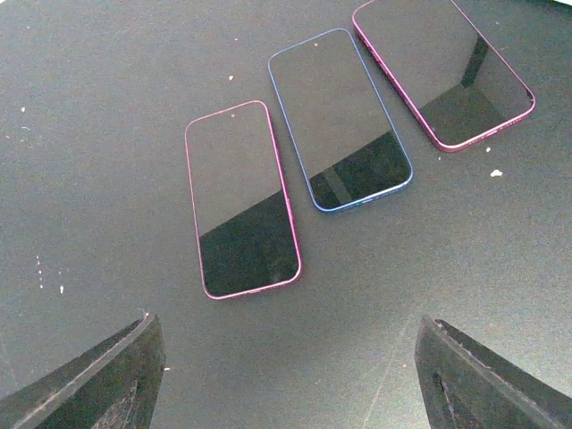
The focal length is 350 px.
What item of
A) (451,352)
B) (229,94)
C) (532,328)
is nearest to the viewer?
(451,352)

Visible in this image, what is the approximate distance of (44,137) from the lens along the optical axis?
1.099 ft

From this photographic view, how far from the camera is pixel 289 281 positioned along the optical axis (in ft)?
0.757

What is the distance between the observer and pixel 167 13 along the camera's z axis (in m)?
0.350

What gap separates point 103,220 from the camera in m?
0.288

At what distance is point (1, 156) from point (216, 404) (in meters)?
0.317

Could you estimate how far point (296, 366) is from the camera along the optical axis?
0.219 meters

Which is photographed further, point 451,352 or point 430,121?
point 430,121

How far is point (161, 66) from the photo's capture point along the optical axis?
329mm

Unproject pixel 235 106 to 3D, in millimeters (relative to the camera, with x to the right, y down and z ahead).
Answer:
(-42, -90, 286)

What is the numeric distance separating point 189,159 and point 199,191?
30 mm

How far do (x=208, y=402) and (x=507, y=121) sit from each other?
0.269 m

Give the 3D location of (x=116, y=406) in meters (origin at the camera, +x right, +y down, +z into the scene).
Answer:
(-0.037, 0.041, 0.075)

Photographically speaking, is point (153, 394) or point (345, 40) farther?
point (345, 40)

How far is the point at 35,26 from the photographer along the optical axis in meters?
0.394

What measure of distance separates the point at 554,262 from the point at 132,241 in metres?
0.288

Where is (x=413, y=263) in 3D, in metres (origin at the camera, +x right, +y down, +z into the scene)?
(0.080, 0.029, 0.223)

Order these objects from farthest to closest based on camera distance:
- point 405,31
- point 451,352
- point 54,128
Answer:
point 54,128 → point 405,31 → point 451,352

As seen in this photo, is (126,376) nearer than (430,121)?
Yes

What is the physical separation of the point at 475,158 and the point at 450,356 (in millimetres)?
196

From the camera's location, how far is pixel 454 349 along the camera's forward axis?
0.075m

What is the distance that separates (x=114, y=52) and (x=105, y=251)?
209 mm

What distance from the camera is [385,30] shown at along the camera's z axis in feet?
0.901
